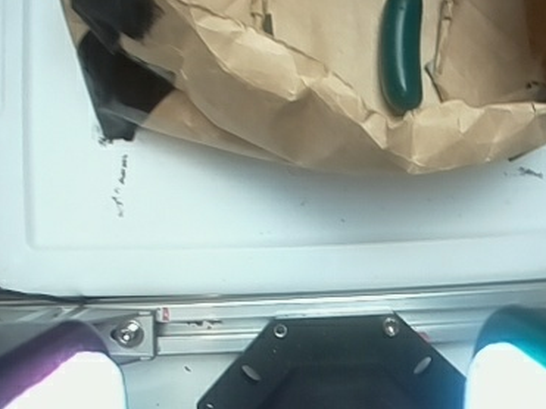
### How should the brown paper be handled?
Grip it gently and lift slowly so it doesn't tear or spill what's on it.

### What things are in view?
Green pickle-shaped object, crumpled brown paper, white surface, metal rail, black bracket

### What's the straight distance from the spot at (365, 5) over to the brown paper basket at (273, 87)? In inches, please. Roughly is fine.
5

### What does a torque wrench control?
How tightly a fastener is turned

### Report the depth value at the plastic pickle at (403, 47). In inches, please. Roughly is fine.
11

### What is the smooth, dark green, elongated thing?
Looks like a plastic pickle or cucumber

